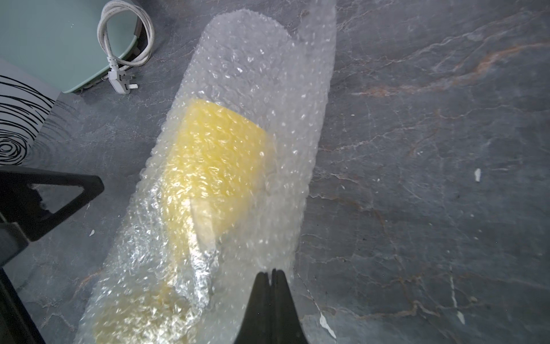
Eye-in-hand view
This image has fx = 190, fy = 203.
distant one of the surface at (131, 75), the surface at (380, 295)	the surface at (131, 75)
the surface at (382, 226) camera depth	152 millimeters
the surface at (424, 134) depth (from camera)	158 millimeters
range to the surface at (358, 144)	175 millimeters
